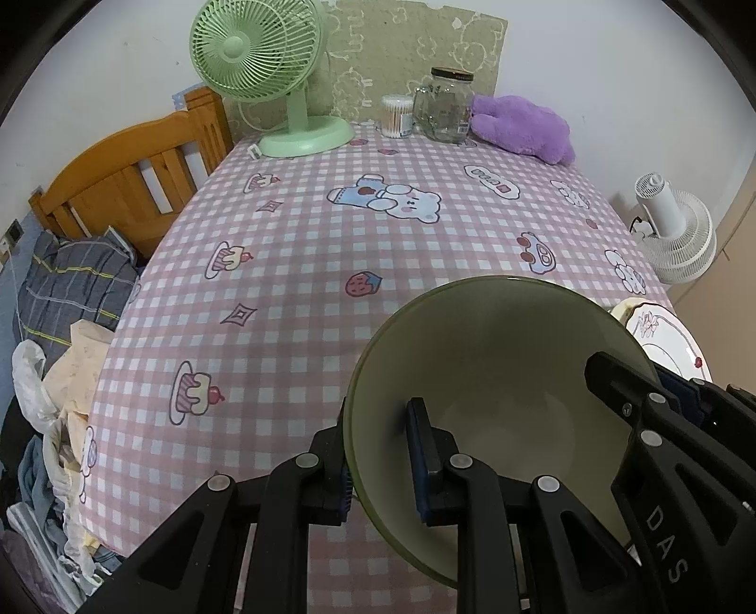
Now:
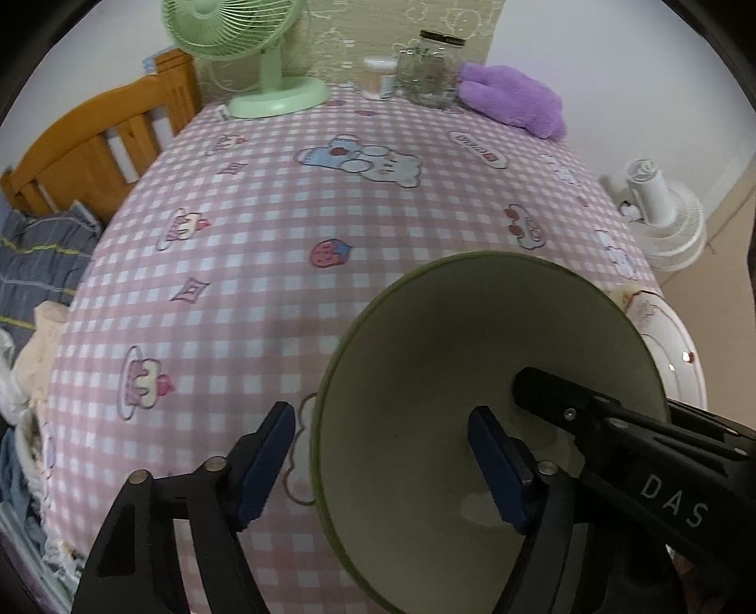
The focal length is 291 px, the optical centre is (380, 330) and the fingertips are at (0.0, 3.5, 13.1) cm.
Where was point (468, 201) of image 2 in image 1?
[483, 233]
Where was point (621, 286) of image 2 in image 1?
[626, 301]
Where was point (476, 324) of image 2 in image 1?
[481, 337]
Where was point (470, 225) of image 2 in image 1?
[486, 254]
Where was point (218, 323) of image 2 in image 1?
[266, 343]
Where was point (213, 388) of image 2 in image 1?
[261, 398]
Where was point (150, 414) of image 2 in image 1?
[200, 420]
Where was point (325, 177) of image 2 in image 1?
[355, 215]
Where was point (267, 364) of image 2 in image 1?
[311, 378]
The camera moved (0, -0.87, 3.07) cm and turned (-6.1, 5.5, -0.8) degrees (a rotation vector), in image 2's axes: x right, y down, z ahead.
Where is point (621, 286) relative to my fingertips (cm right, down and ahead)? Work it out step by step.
Same point in image 1: (626, 301)
Lens distortion: too large to triangulate
Depth by eye ≈ 18.6 cm
Right of the camera ≈ 20.9 cm
Down from the camera ≈ -3.8 cm
From the fingertips = (right, down, depth) - fingertips = (20.9, -3.8, 18.6) - (0.0, 3.5, 13.1) = (20.9, -7.3, 5.5) cm
Is that point where the fingertips would close? no
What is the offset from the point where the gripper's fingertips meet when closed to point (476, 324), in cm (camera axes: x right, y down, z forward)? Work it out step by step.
Same point in image 1: (481, 337)
Lens distortion: too large to triangulate
Depth by eye ≈ 11.2 cm
Right of the camera = (x - centre x) * depth / focal length = (476 - 380) * 11.2 / 291 = 3.7 cm
Down from the camera = (y - centre y) * depth / focal length = (324 - 330) * 11.2 / 291 = -0.2 cm
From the fingertips = (right, down, depth) - fingertips = (3.7, -0.2, 11.2) - (0.0, 3.5, 13.1) = (3.7, -3.7, -1.9) cm
Is that point where the fingertips would close? no
